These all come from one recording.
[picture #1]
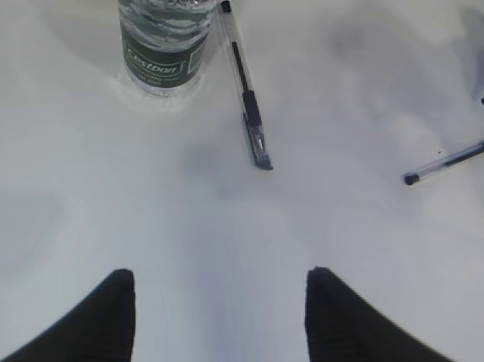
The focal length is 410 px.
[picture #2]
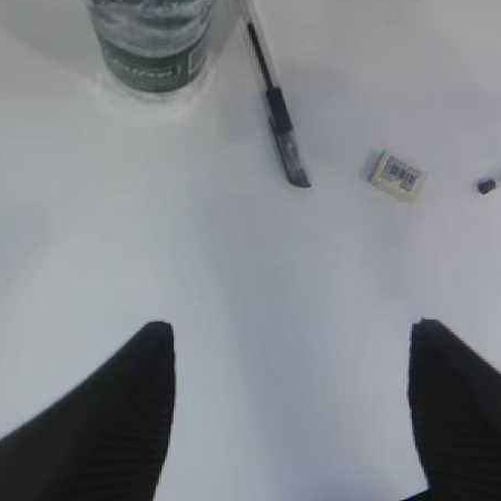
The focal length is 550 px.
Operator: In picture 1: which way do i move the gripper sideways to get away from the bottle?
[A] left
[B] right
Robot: B
